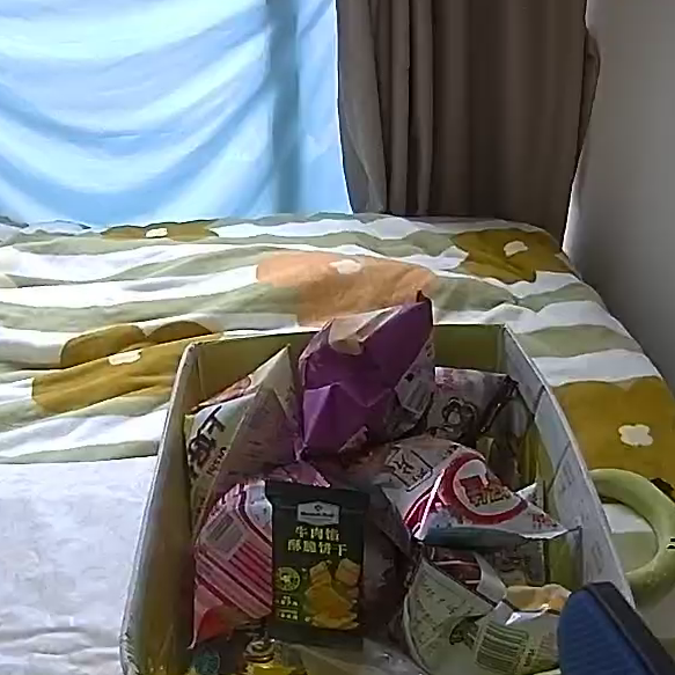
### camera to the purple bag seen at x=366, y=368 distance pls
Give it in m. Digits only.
0.401

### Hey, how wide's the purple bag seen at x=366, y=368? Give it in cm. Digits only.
8.0

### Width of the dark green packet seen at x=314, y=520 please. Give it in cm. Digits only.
4.5

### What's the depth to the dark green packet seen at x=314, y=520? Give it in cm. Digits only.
34.8

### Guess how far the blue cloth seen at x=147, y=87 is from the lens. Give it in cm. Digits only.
157.0

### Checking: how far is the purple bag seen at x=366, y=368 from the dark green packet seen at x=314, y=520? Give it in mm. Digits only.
99

